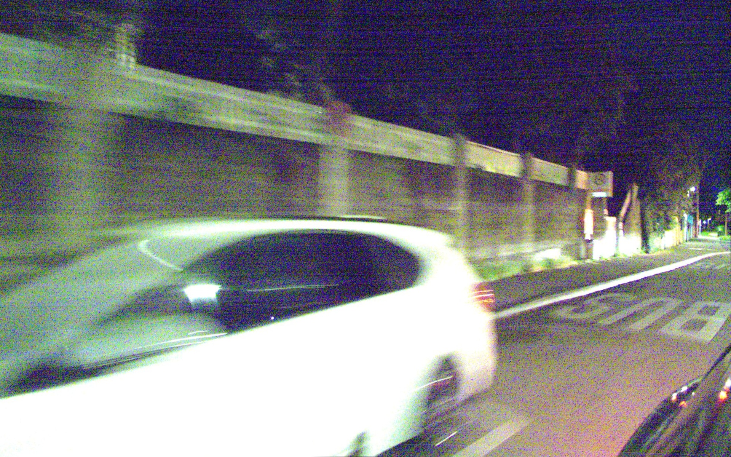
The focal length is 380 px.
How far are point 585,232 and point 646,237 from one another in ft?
33.3

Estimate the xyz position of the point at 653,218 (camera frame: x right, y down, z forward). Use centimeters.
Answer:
(1662, -30, 2145)

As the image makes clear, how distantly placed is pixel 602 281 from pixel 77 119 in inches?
454

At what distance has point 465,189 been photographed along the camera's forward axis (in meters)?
9.32

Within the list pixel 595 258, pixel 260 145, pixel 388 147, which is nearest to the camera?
pixel 260 145

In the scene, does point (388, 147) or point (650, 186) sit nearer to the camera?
point (388, 147)

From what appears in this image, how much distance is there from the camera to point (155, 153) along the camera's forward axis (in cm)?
497

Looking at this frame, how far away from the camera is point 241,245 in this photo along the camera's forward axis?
1.83 meters

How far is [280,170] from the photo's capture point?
241 inches

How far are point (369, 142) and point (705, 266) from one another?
1688cm

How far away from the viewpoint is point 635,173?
2221cm

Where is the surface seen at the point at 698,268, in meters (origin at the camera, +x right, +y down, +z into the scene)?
(13.06, 1.66, 14.63)

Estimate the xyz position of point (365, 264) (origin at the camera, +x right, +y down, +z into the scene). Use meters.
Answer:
(0.05, 0.38, 3.76)

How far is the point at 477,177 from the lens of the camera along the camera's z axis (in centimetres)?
969

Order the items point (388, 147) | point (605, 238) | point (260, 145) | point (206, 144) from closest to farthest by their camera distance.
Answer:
point (206, 144) < point (260, 145) < point (388, 147) < point (605, 238)

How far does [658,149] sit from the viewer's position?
21.2 meters

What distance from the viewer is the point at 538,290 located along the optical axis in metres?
8.28

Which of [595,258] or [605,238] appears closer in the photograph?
[595,258]

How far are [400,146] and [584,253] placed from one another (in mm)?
10313

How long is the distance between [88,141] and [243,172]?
1902 millimetres

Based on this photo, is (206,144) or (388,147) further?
(388,147)

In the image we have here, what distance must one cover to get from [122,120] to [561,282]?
9.68m

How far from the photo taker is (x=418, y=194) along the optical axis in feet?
26.9
